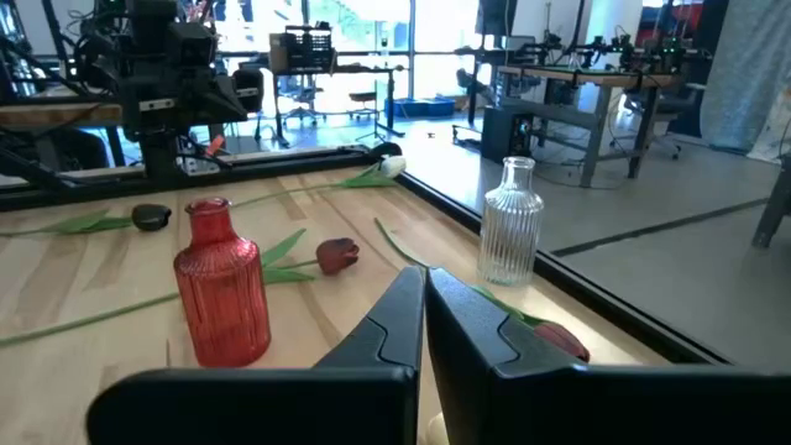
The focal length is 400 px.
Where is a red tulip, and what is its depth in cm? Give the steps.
Location: (336, 251)
Endpoints: (319, 263), (356, 244)
Apparent size = sqrt((356 - 319)^2 + (263 - 244)^2) = 42 px
Real size: about 4.2 cm
Distance from the camera = focal length * real size / apparent size = 400 * 4.2 / 42 = 40.0 cm
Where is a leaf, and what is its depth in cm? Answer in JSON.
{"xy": [278, 251], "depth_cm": 43.9}
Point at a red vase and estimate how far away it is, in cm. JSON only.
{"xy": [218, 265], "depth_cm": 27.5}
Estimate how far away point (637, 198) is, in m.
2.99
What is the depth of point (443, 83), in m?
5.51
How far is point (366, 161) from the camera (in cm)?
79.6
